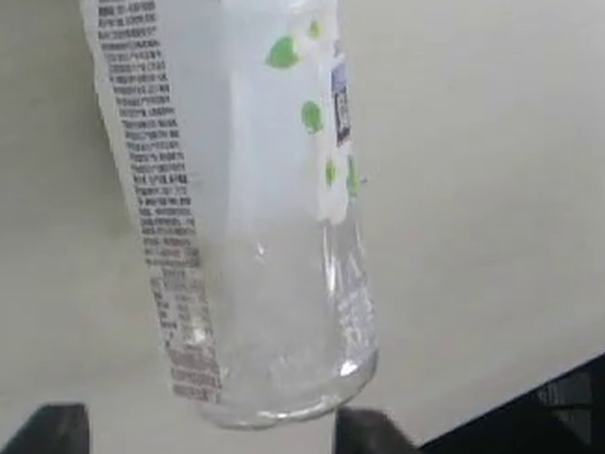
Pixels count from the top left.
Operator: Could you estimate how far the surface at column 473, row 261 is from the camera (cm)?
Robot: 34.7
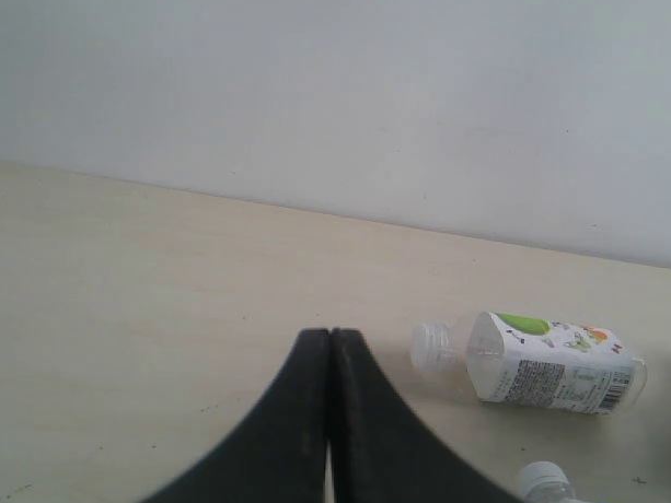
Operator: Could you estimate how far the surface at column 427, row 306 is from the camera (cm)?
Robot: 55.8
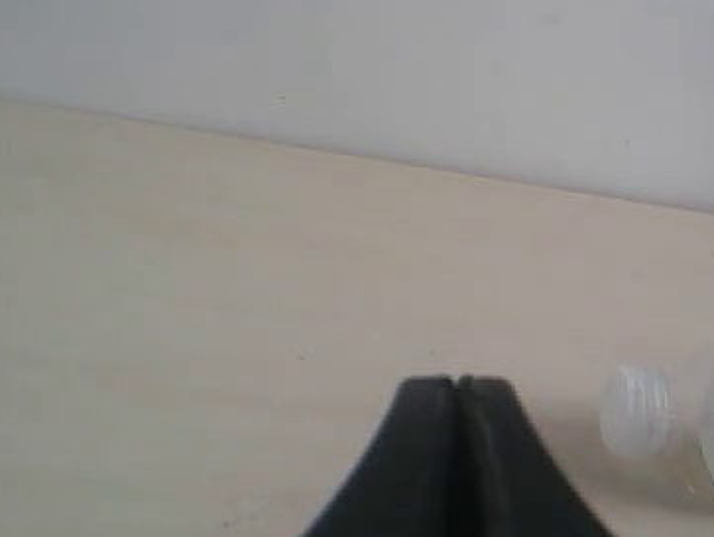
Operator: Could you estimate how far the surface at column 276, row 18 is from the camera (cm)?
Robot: 64.9
